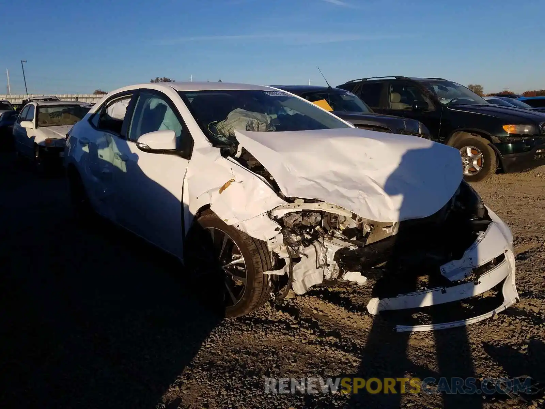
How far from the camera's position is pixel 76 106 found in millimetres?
10578

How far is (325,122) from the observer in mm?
4152

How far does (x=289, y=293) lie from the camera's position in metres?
3.55

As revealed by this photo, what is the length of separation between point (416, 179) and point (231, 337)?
1650 millimetres

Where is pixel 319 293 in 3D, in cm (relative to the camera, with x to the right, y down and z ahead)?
(39, 73, 354)

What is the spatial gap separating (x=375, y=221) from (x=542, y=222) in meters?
3.67

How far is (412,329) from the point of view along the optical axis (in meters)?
2.90

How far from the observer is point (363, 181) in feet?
9.02

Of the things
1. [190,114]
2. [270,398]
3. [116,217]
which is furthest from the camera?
[116,217]

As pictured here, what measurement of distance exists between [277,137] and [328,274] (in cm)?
106

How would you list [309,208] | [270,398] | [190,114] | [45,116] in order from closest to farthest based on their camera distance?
1. [270,398]
2. [309,208]
3. [190,114]
4. [45,116]

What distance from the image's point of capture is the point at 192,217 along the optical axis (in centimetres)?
324

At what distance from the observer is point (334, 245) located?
284cm

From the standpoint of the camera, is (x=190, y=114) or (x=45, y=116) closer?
(x=190, y=114)

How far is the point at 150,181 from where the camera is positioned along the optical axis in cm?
368

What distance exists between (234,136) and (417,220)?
1550 millimetres

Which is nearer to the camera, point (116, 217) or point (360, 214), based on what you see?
point (360, 214)

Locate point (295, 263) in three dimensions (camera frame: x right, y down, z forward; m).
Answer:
(0.15, 0.40, 2.92)

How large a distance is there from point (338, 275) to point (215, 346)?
3.12 feet

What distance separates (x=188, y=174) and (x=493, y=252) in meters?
2.26

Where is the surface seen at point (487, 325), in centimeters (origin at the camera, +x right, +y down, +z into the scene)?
(149, 84, 298)

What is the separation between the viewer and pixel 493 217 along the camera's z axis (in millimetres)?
3332

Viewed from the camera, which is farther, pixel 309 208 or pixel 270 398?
pixel 309 208
